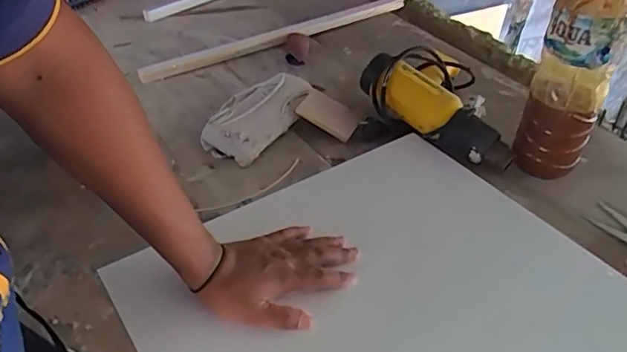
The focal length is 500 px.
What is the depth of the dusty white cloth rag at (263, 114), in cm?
75.0
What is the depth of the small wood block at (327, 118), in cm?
75.3
